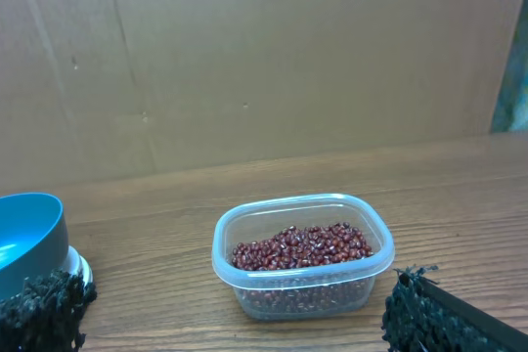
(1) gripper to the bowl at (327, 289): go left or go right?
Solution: Relative to my fingers, the bowl at (327, 289) is on my right.
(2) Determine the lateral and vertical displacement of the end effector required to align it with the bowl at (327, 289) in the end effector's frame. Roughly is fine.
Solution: To line the gripper up with the bowl at (327, 289) in its own frame, it should move 7 centimetres to the right and 13 centimetres down.
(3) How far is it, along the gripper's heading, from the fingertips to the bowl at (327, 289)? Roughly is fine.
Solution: The approach-axis offset between the TCP and the bowl at (327, 289) is 13 centimetres.
